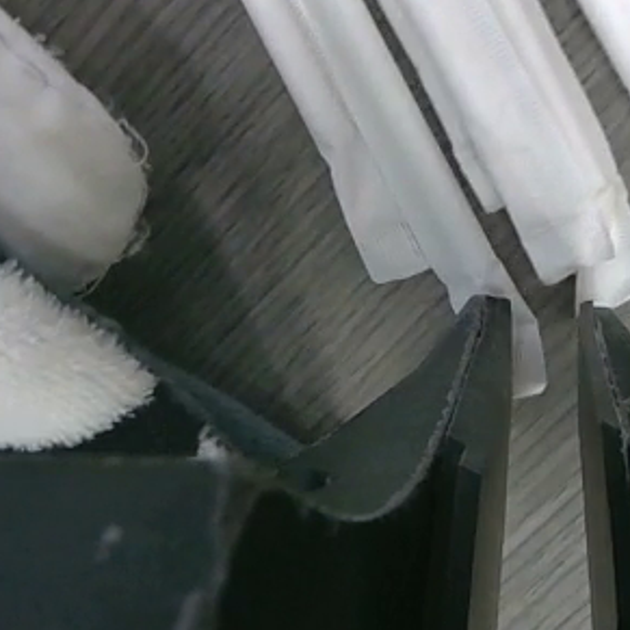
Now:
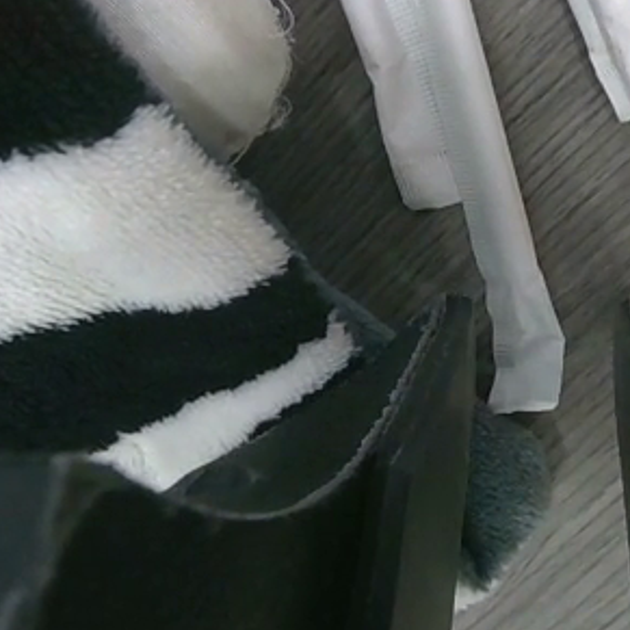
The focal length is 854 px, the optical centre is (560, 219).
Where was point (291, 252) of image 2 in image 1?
[157, 379]
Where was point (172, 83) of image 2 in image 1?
[18, 232]
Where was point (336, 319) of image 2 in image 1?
[207, 436]
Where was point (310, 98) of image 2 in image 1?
[170, 195]
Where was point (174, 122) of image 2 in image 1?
[23, 276]
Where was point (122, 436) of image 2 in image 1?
out of view
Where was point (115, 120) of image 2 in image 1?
out of view
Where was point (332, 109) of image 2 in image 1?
[193, 205]
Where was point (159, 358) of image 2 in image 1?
hidden
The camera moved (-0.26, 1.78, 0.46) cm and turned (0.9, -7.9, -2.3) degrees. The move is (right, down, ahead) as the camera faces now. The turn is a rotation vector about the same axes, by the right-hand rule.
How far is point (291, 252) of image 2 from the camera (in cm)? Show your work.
Same point in image 1: (157, 379)
Lens distortion: small
Corrected for the turn = (157, 379) rotated by (-0.9, 7.9, 2.3) degrees = (286, 371)
Disparity in y = 371 - 252 = 119 px
Pixels from centre = 371 - 219 = 152 px
Depth = (focal length · move down - pixels from centre · move ahead) / disparity = (854 · 1.78 - 152 · 0.46) / 119 = (1520.12 - 69.92) / 119 = 1450.2 / 119 = 12.2 cm
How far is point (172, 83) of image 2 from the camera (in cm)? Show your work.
Same point in image 1: (18, 232)
Lens distortion: too large to triangulate
Estimated depth ≈ 10.5 cm
